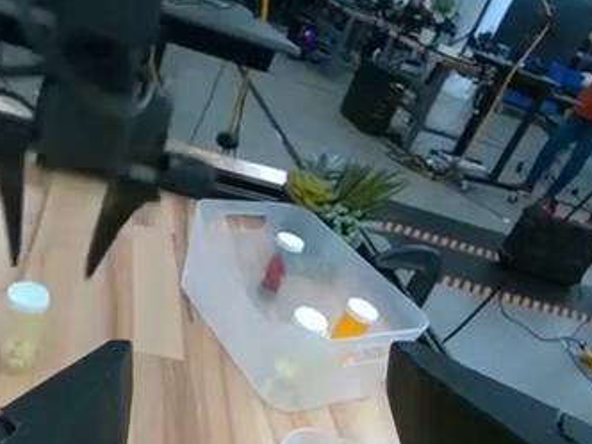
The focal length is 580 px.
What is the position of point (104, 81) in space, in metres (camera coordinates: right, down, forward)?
(-0.100, -0.073, 0.293)

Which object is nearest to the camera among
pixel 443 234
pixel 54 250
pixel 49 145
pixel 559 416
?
pixel 559 416

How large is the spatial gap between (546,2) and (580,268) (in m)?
1.982

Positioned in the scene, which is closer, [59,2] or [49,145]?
[59,2]

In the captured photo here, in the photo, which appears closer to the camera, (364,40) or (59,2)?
(59,2)

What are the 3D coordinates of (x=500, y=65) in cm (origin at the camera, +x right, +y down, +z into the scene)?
(150.1, -116.6, 465.4)

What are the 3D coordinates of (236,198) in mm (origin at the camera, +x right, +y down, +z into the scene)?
(-78, -29, 733)

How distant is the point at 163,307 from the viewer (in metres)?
0.492

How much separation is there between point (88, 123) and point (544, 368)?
9.607ft

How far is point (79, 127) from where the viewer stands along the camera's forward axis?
0.986 ft

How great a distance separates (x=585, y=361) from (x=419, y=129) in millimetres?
2534

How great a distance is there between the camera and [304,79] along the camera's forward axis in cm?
542.0

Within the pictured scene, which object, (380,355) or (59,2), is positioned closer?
(59,2)

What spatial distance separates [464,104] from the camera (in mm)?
4981

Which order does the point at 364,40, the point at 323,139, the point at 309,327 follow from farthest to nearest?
the point at 364,40
the point at 323,139
the point at 309,327

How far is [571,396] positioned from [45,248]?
2.729 metres

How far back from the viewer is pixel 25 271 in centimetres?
45.6

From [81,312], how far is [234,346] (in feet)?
0.417

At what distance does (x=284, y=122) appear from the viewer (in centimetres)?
459.7

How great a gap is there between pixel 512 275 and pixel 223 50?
9.856 ft

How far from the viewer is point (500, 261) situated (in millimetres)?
3779

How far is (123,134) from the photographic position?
31.2cm

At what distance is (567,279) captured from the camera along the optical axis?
378.1 cm
